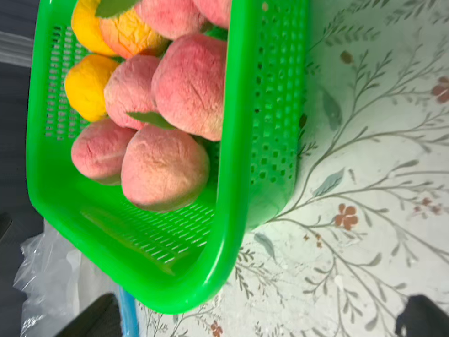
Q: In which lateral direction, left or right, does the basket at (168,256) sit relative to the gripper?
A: left
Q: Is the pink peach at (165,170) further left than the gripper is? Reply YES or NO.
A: YES
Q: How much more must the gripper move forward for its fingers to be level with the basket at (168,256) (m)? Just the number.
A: 0.079
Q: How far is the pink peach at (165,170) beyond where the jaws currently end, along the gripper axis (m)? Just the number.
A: 0.122
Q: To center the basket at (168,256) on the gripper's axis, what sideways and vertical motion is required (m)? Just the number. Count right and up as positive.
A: [-0.063, -0.062]
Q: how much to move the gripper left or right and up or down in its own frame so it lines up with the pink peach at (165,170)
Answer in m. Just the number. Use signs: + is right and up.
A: [-0.073, -0.030]
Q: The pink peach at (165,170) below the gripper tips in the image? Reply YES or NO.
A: NO
